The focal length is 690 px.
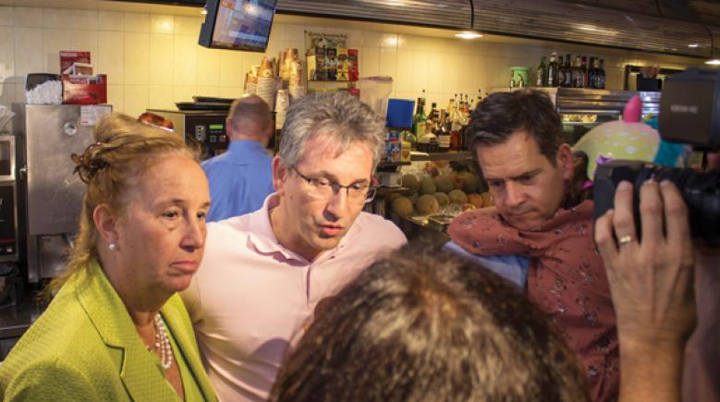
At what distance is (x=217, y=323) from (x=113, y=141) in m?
0.52

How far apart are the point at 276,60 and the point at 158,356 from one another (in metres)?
4.05

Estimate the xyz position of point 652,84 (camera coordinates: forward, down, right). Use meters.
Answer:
(7.10, -1.20, 3.01)

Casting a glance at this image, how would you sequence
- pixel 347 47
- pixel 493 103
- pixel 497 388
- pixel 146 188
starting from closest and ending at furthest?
pixel 497 388, pixel 146 188, pixel 493 103, pixel 347 47

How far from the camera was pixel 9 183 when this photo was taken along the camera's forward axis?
376 cm

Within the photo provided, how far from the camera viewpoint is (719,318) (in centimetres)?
113

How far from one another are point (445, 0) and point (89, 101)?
2.52 metres

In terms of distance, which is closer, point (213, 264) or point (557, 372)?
point (557, 372)

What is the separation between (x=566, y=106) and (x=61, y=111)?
164 inches

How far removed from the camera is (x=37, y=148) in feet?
12.7

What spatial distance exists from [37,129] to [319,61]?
2.18m

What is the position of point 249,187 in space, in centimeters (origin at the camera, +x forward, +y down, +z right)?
(353, -7, -57)

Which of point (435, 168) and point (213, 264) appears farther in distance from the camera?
point (435, 168)

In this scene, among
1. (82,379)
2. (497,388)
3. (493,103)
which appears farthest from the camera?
(493,103)

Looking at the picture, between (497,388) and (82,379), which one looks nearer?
(497,388)

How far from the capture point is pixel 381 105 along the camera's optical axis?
4.47 m

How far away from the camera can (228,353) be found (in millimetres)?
1730

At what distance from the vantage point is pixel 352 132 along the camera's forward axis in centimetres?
175

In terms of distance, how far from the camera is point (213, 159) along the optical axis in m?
3.74

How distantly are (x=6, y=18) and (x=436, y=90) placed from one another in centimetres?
348

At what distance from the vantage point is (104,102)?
4098 millimetres

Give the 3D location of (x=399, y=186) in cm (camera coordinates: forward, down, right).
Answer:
(492, -11, 28)

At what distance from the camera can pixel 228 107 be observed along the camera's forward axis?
464 centimetres
